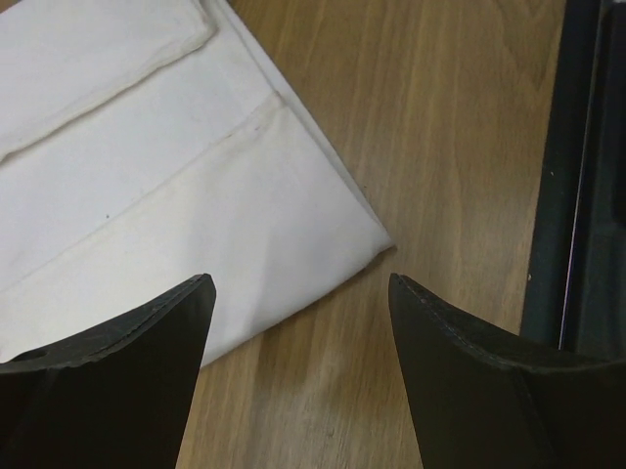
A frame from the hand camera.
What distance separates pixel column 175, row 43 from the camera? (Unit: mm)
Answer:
Maybe 232 mm.
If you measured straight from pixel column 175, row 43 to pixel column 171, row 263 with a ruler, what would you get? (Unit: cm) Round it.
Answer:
Looks like 14 cm.
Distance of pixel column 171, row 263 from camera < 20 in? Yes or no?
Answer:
Yes
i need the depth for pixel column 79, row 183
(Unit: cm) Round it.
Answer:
Somewhere near 23 cm.
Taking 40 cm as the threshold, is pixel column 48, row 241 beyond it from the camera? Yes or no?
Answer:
No
